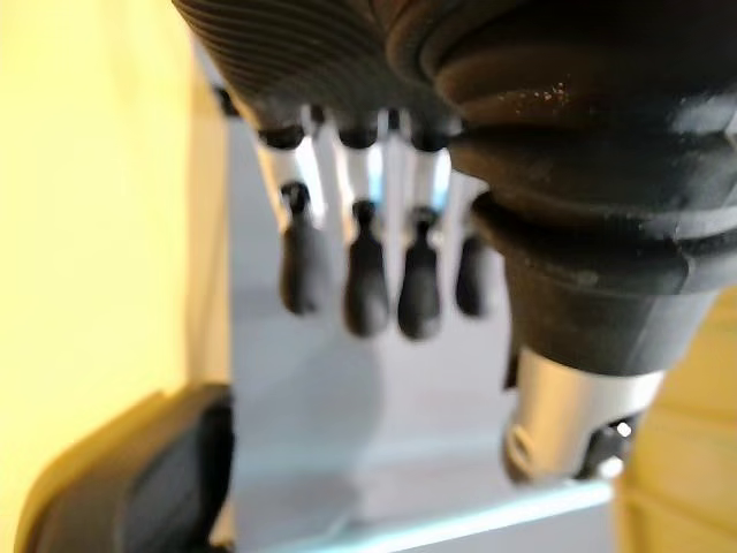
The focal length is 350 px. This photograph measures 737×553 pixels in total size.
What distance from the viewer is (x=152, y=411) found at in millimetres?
258

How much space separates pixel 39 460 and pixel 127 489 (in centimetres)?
4.4

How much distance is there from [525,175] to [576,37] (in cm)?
1.9

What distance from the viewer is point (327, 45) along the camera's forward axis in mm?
73

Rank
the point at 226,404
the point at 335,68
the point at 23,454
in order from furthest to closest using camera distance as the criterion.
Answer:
the point at 226,404 > the point at 23,454 > the point at 335,68

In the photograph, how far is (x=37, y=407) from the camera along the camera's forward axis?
5.54 inches

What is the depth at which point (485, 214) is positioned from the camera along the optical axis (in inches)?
2.81

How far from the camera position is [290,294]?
5.51 inches

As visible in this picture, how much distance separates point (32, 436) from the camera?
13.6 cm

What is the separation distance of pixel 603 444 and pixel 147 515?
9.99 inches

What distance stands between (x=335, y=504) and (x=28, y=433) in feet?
2.61

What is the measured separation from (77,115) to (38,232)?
0.232 ft

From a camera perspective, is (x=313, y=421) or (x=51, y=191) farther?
(x=313, y=421)

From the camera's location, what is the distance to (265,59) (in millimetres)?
78

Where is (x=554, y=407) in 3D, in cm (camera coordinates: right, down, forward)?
(3.6, 2.5, 7.3)

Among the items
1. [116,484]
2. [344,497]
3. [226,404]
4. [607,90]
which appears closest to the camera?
[607,90]

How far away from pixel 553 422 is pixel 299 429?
80.7cm

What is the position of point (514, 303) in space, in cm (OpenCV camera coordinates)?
(2.7, 0.3, 7.0)

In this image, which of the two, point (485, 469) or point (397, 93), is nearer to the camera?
point (397, 93)

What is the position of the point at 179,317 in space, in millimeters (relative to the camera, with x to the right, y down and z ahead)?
(-190, 27, 322)

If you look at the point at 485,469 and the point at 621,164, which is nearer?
the point at 621,164

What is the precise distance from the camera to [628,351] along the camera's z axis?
6.2 cm

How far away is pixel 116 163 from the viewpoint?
0.21 meters
